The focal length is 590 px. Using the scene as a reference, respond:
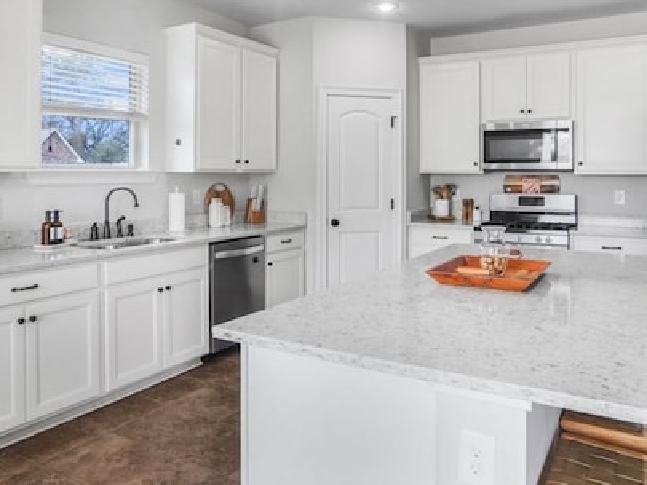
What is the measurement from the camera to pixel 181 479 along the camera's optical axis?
2559 millimetres

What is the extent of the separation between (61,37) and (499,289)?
9.71 feet

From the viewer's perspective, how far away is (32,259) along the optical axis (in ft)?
9.48

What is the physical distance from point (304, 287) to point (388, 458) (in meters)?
3.51

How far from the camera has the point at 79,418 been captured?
10.4ft

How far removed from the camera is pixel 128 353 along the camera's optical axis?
340cm

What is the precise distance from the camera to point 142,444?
2.88 metres

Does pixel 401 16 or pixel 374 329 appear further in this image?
pixel 401 16

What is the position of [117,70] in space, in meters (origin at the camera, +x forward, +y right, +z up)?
(3.93, -1.41, 1.18)

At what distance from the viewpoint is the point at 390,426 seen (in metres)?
1.44

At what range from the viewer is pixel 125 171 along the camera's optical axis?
13.0 ft

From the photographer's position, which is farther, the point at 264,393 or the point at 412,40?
the point at 412,40

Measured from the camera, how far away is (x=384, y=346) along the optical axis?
146cm

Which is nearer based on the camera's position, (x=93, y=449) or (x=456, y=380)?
(x=456, y=380)

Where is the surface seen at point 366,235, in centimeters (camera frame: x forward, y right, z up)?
(503, 36, 7)

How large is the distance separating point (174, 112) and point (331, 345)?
319cm

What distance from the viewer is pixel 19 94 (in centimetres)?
296

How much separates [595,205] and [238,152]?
9.82 feet

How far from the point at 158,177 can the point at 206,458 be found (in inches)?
86.5

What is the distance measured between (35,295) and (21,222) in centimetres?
74

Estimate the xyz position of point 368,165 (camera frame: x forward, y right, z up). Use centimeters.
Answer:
(500, 38, 66)

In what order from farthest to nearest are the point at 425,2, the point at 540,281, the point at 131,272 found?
the point at 425,2
the point at 131,272
the point at 540,281

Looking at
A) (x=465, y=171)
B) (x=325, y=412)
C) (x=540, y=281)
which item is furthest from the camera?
(x=465, y=171)
